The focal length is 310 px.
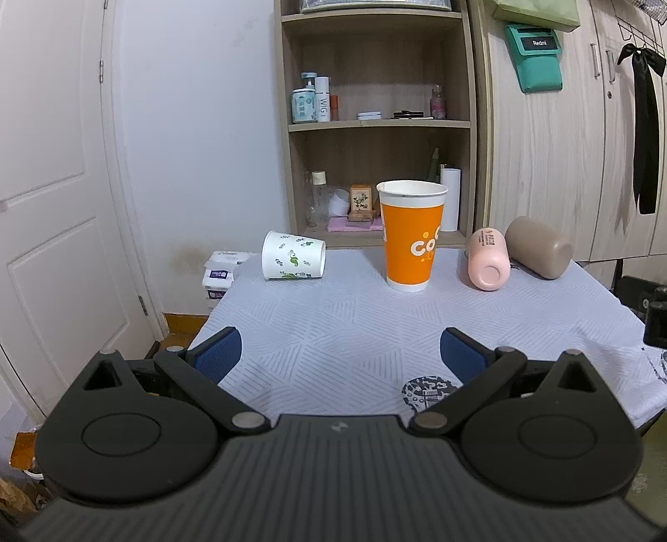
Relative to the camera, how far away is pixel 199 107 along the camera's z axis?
3.424 ft

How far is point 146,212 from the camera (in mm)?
1231

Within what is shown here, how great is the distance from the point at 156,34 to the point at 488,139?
135.2 centimetres

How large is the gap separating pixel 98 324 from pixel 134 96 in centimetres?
99.6

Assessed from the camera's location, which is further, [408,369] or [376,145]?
[376,145]

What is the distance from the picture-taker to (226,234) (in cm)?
126.0

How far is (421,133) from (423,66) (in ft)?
0.80

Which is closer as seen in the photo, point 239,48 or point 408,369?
point 408,369

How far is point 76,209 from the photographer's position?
86.3cm

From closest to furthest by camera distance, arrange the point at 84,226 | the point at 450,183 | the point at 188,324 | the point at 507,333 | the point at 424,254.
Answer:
the point at 507,333, the point at 424,254, the point at 450,183, the point at 84,226, the point at 188,324

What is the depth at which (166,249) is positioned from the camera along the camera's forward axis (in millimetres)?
1305

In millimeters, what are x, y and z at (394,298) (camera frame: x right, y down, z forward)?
(74, 49, 403)

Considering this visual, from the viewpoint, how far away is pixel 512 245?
1.510ft

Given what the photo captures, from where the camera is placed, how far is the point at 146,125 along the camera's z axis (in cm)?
106.7

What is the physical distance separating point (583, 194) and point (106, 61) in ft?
6.12

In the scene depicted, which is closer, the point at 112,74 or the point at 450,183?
the point at 450,183

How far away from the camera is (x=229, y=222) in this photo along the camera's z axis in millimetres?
1236

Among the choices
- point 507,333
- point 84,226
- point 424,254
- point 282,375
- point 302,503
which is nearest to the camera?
point 302,503

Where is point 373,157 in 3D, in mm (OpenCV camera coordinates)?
(123, -358, 1023)

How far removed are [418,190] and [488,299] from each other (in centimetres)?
17.9

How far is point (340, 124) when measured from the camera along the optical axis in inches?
28.97

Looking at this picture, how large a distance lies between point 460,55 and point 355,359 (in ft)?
2.66

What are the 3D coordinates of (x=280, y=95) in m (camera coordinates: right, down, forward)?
(-0.146, -0.429, 0.712)
